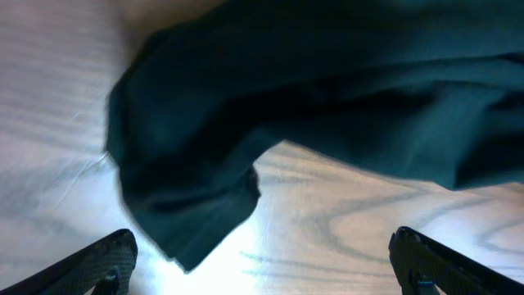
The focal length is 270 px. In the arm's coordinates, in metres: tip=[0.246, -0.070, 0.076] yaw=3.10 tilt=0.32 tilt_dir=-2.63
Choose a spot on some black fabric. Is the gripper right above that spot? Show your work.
Black fabric: at (379, 81)
Going straight down, the gripper lands at: (238, 187)
Error right in the image: about 0.079 m
Error up in the image: about 0.053 m
Image right, in the arm's axes = (cos(yaw), sin(yaw)) = (cos(3.10), sin(3.10)) = (-0.999, 0.042)
Image up, in the arm's axes = (-sin(yaw), cos(yaw)) = (-0.042, -0.999)
Move = error right * image right + error up * image up = 0.079 * (-0.999, 0.042) + 0.053 * (-0.042, -0.999) = (-0.081, -0.050) m
Target = tip + move = (0.246, -0.070) + (-0.081, -0.050) = (0.165, -0.120) m
Distance to move = sqrt((-0.081)^2 + (-0.050)^2) = 0.095 m
Lined up (within 0.02 m)? 0.095 >= 0.02, so no
